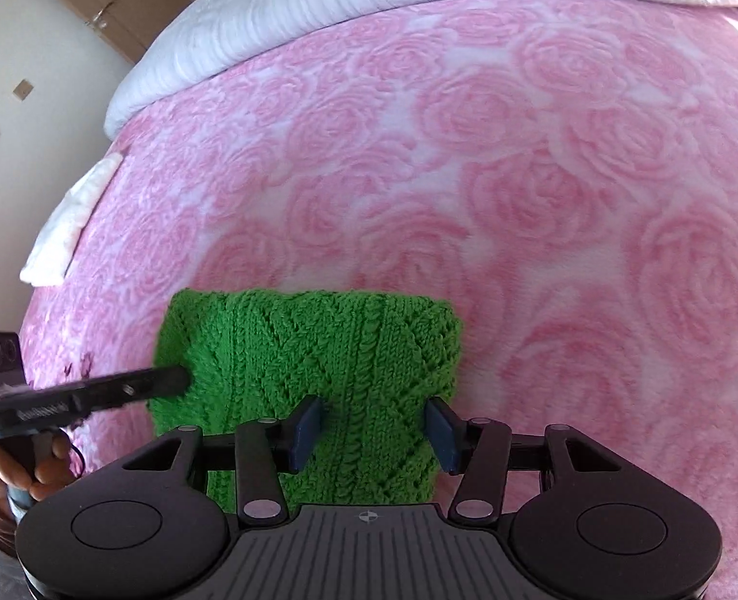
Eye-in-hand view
> Is the separation between the pink rose-patterned blanket located at (514, 177) and the camera under 56 cm?
yep
> checking depth order, the small white cloth located at (65, 226) or the folded green knitted garment located at (316, 356) nearer the camera? Answer in a sentence.
Of the folded green knitted garment located at (316, 356) and the small white cloth located at (65, 226), the one nearer the lens is the folded green knitted garment.
> Camera distance of the spot at pixel (568, 441)? (in cm) Answer in a sentence.
The z-distance from the camera to the spot at pixel (568, 441) is 7.7 cm.
> From the pink rose-patterned blanket located at (514, 177), how far is the spot at pixel (568, 441)? (in cm) Answer in a sentence.
The segment joining the pink rose-patterned blanket located at (514, 177) and the spot at pixel (568, 441) has a length of 22.2 cm.
> What is the distance between the folded green knitted garment located at (316, 356) and the small white cloth located at (65, 226), measured point to point? (in cm) Answer in a sentence.
In the real scene, the folded green knitted garment located at (316, 356) and the small white cloth located at (65, 226) are separated by 70.2 cm, point to point.
